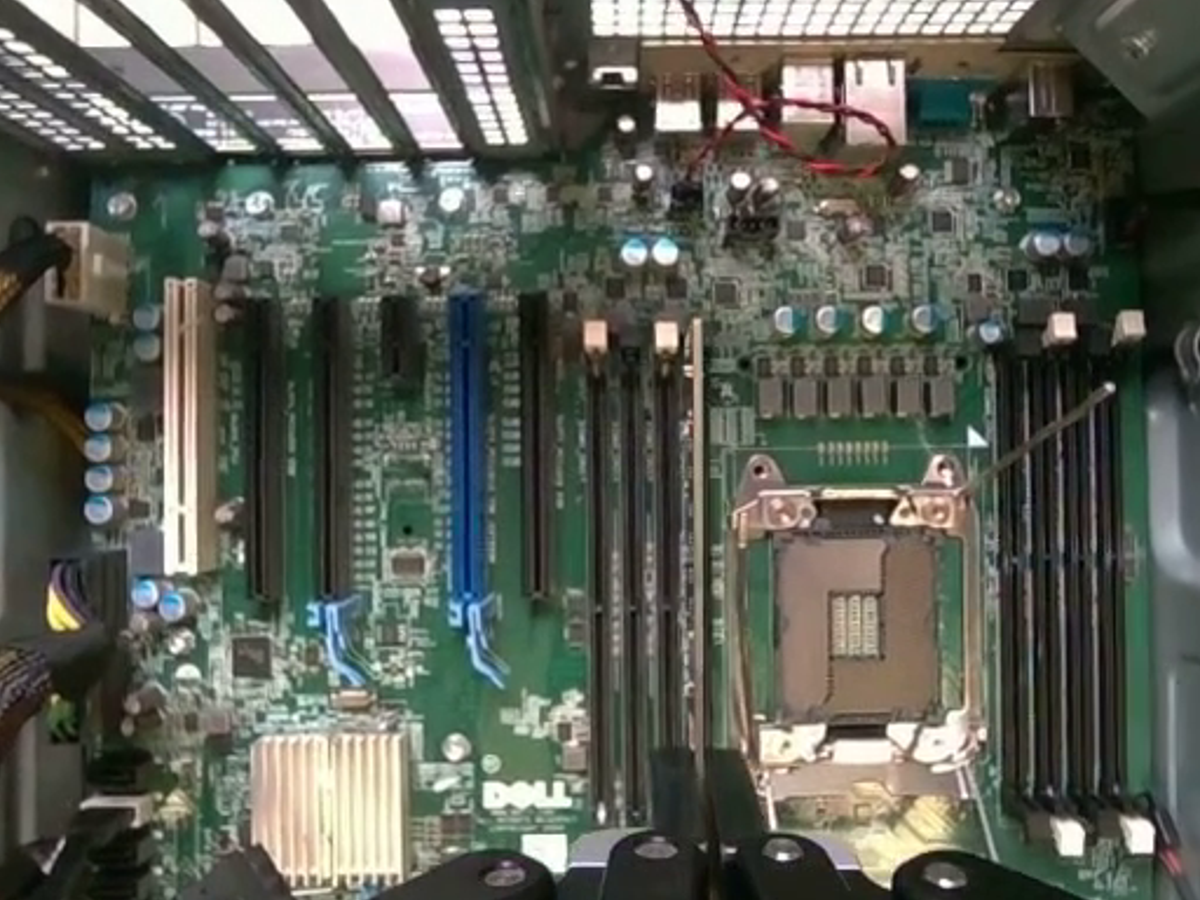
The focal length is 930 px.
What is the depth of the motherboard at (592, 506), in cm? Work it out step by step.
True size ≈ 31.8 cm
Edge pixels: (85, 515), (1144, 497)
Size in pixels = √((1144 − 85)² + (515 − 497)²) = 1059 px
Distance = focal length × true size / size in pixels = 930 × 31.8 / 1059 = 27.9 cm
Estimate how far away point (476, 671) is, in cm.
27.9
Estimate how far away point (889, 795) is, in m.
0.279
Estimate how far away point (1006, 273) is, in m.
0.284
